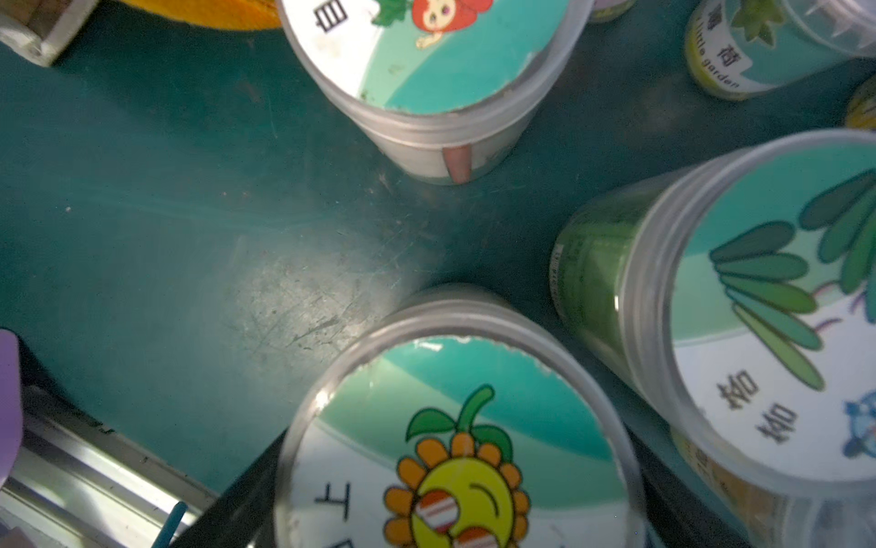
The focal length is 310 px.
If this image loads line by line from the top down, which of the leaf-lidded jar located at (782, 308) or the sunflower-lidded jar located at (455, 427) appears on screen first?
the leaf-lidded jar
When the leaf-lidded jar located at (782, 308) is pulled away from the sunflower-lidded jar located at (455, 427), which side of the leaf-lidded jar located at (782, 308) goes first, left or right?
right
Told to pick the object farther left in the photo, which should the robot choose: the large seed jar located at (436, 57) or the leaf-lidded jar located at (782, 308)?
the large seed jar
